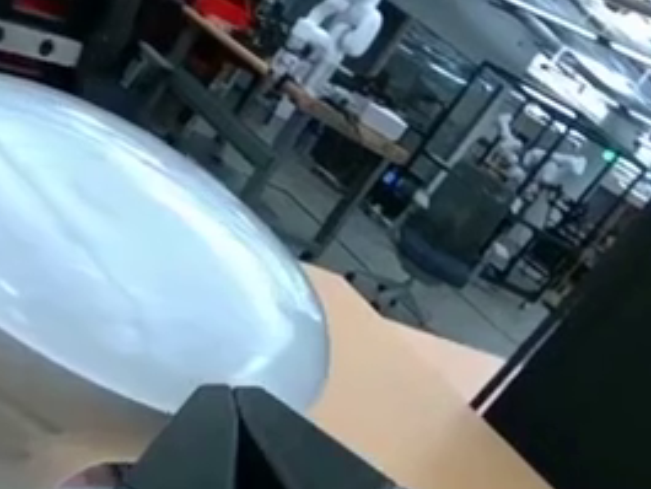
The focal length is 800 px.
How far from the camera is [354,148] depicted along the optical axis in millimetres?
3700

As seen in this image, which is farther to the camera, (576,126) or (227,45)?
(576,126)

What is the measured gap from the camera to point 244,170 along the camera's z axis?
3.703 meters

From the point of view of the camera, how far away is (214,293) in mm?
135

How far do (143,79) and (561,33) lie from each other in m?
3.120

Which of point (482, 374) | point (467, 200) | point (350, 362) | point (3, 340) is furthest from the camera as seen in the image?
point (467, 200)

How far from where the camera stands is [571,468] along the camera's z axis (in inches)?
48.02

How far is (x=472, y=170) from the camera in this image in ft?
16.479

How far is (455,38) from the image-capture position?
551.8 centimetres

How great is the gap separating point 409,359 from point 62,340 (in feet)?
4.056

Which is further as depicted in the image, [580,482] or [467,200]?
[467,200]

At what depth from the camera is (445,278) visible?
4814 millimetres

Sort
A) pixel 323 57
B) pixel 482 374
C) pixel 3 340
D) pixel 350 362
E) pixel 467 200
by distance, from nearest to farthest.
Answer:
1. pixel 3 340
2. pixel 350 362
3. pixel 482 374
4. pixel 323 57
5. pixel 467 200

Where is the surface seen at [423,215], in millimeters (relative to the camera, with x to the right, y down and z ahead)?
(540, -168, 4897)

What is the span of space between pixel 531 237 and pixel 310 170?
1963 mm

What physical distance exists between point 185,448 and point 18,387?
39 mm

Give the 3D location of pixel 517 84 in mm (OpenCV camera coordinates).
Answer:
(1174, -1016, 5498)

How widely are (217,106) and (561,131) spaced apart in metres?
2.770

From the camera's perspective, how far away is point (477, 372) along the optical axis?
61.63 inches

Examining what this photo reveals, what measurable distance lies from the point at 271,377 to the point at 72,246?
3.8 centimetres

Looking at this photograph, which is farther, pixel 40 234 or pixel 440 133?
pixel 440 133

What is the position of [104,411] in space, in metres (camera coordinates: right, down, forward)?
(-0.031, 0.024, 0.109)

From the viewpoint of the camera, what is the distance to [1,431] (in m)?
0.124
